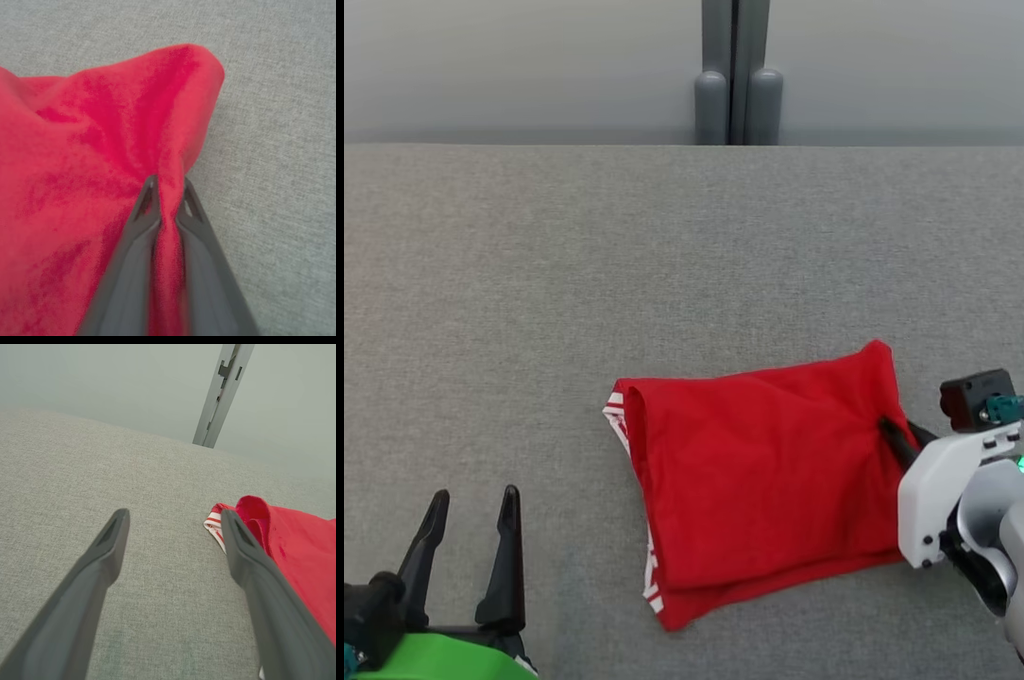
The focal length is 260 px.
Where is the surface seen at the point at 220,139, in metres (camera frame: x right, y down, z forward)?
(0.027, -0.014, 0.133)

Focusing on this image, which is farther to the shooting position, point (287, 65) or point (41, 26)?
point (41, 26)

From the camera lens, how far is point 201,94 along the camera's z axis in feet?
0.336

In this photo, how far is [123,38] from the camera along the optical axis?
0.172m

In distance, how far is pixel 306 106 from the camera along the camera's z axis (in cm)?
13.8

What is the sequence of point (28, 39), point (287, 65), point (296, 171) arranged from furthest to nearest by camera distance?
point (28, 39) → point (287, 65) → point (296, 171)

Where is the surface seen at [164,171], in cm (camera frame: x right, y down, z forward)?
(-0.2, 0.1, 9.5)

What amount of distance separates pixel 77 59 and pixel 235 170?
12.4cm

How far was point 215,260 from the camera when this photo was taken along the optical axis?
66 mm

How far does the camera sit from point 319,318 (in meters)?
0.100

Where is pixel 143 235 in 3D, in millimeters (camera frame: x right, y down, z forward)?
(-7, 19, 74)

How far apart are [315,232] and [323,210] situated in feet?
0.036

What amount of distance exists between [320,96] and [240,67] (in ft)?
0.151

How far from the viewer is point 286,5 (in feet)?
0.584

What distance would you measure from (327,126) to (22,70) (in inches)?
7.34

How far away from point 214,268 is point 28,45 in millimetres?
196

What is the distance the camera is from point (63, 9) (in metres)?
0.195

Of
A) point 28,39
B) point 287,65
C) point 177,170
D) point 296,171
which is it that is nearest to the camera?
point 177,170

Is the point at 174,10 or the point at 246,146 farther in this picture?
the point at 174,10

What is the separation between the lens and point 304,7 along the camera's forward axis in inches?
6.96

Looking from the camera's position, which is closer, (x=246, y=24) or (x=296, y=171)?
(x=296, y=171)

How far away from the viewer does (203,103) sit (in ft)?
0.336

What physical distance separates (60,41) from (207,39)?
10.2cm
